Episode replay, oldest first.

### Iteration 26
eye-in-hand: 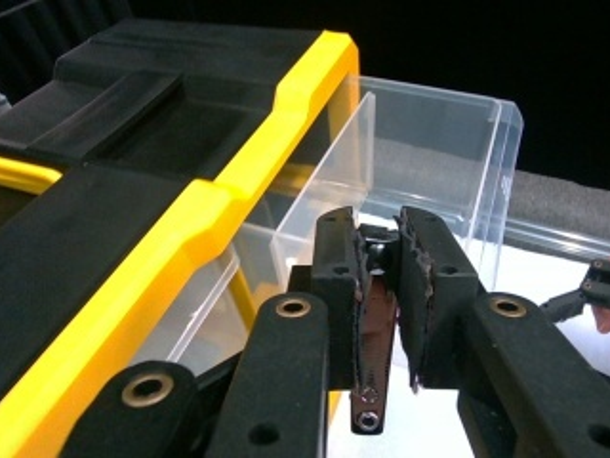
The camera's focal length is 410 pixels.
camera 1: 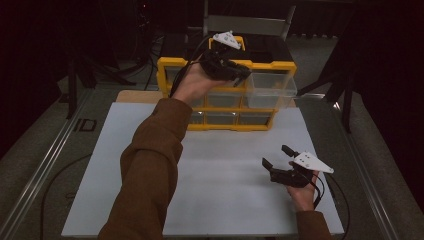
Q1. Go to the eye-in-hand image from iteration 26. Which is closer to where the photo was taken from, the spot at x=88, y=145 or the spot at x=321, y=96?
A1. The spot at x=88, y=145


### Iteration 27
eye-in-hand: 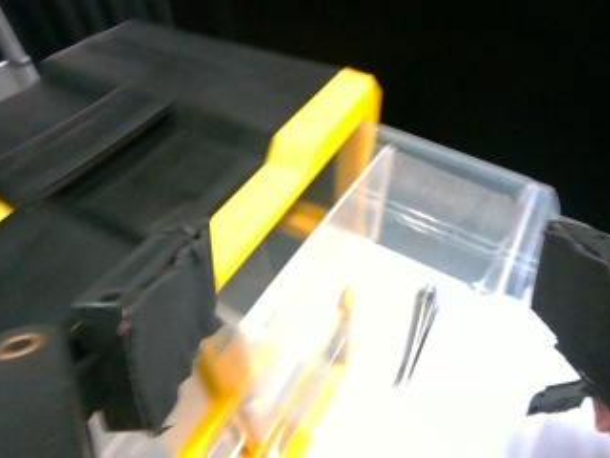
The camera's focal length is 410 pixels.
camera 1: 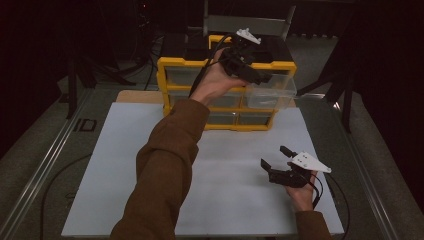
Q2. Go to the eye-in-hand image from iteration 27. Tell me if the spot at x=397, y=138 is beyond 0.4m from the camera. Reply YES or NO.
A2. NO

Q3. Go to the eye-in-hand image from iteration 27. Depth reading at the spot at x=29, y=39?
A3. About 1.676m

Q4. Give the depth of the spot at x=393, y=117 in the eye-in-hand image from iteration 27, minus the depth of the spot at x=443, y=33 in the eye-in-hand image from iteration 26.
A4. 0.225m

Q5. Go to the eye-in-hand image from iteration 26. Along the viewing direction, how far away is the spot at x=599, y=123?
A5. About 1.061m

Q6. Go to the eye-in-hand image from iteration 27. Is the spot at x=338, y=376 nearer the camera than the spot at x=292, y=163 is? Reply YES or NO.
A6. NO

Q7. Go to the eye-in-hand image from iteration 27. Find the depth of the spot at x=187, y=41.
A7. About 0.217m

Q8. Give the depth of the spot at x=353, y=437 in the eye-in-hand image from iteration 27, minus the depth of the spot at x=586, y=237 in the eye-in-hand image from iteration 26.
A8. -0.792m

